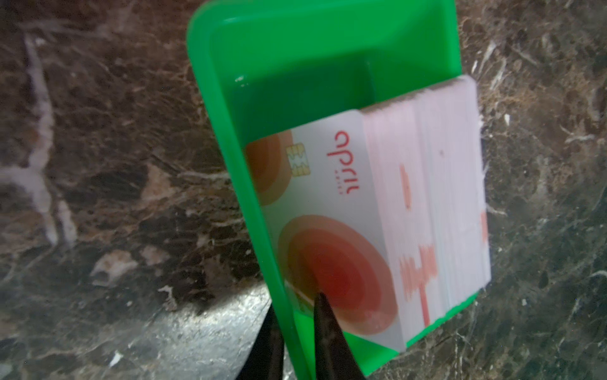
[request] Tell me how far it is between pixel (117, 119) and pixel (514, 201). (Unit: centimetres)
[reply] About 26.4 centimetres
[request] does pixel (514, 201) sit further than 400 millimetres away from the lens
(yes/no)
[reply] No
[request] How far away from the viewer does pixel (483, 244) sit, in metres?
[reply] About 0.094 metres
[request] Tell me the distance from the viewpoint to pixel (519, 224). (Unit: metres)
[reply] About 0.176 metres
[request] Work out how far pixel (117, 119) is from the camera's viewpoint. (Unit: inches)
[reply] About 3.3 inches
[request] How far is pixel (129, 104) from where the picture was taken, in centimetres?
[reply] About 8.5 centimetres
